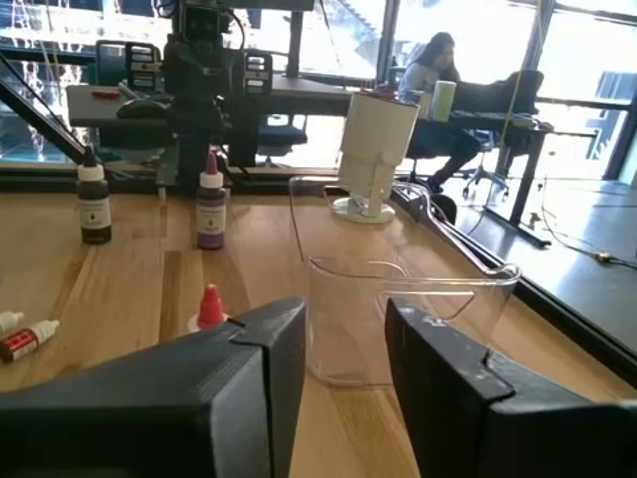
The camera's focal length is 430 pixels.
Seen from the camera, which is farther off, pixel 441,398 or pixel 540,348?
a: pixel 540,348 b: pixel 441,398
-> a
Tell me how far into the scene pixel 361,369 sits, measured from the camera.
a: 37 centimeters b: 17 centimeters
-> a
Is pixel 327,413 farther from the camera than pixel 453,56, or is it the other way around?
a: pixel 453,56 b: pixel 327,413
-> a
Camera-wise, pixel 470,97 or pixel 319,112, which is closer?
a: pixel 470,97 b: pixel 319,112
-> b
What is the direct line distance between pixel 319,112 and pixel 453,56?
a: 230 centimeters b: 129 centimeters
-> a
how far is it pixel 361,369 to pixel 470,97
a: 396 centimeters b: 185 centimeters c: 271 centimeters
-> c
